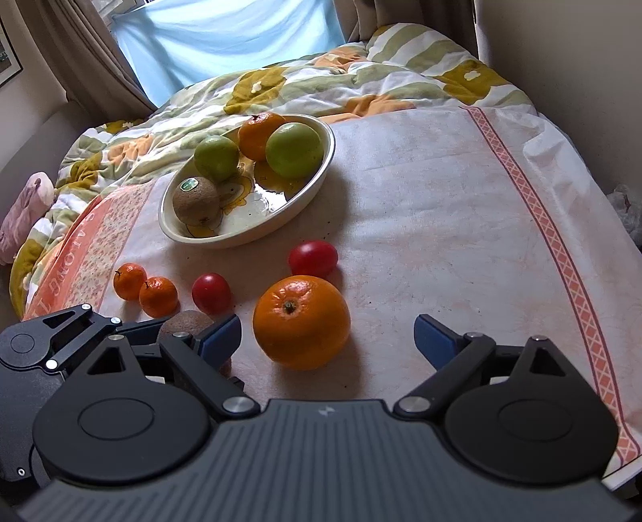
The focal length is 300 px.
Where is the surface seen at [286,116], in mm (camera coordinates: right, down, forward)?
(-45, -156, 334)

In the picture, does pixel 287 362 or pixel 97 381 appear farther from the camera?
pixel 287 362

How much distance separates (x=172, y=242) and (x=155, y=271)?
0.039 metres

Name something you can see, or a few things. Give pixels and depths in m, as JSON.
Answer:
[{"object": "large orange", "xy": [301, 321], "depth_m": 0.159}]

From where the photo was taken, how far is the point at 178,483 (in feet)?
0.106

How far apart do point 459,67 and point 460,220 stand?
0.781 m

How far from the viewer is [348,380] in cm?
17.2

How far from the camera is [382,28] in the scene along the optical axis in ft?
3.083

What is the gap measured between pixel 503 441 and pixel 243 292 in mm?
218

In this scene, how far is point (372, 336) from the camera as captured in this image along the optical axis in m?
0.186

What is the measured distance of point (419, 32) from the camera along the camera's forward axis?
816mm

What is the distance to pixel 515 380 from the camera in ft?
0.188

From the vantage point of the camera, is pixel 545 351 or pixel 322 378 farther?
pixel 322 378

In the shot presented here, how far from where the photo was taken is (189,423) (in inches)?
1.85

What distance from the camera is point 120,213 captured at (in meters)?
0.387

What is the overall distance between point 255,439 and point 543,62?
1.107 metres

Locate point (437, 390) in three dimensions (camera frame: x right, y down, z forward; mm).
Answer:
(27, 34, 61)

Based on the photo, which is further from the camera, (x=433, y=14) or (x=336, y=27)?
(x=336, y=27)
